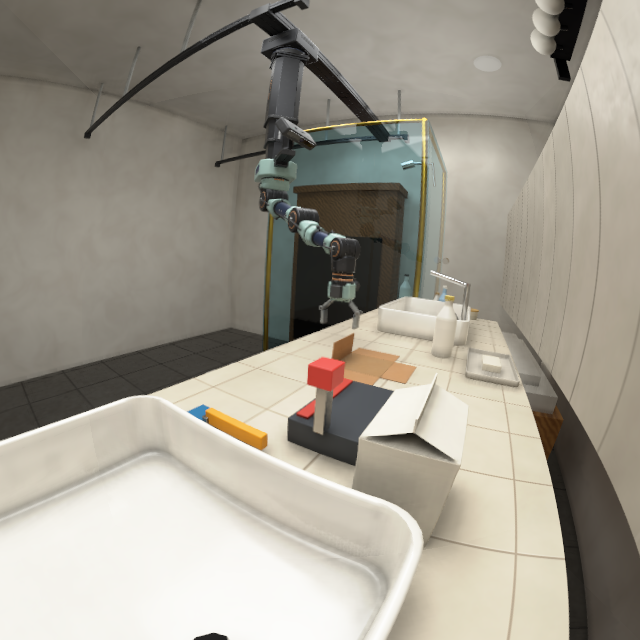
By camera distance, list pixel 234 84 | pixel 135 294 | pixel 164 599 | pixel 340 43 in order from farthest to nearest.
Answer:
pixel 135 294, pixel 234 84, pixel 340 43, pixel 164 599

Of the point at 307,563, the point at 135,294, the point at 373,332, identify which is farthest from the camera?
the point at 135,294

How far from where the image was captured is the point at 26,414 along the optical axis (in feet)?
4.890

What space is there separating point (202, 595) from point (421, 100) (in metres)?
3.651

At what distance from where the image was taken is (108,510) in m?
0.239

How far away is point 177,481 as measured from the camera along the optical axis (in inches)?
12.56

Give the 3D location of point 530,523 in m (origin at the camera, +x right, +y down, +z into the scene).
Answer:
(0.267, 0.258, 0.257)

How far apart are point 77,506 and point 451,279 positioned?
1438 mm

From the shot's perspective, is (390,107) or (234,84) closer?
(234,84)

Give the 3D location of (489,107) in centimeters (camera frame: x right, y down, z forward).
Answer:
(177.3, -222.3, 227.4)

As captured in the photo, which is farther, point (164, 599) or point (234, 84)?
point (234, 84)

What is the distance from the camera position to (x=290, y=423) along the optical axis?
445 mm

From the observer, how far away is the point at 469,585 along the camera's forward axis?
0.631 ft

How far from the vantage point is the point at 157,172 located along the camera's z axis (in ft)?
9.788

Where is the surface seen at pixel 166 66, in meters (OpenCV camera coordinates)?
(-0.970, -1.602, 1.264)

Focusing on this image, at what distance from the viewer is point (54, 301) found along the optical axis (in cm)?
220.5

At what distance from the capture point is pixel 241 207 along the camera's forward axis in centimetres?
421.8

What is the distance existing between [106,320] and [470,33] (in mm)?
4299

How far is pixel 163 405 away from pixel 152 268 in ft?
11.497

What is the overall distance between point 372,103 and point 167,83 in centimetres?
222.7

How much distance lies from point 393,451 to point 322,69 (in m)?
2.040

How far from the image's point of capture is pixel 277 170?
1243 millimetres

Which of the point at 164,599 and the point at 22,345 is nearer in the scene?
the point at 164,599
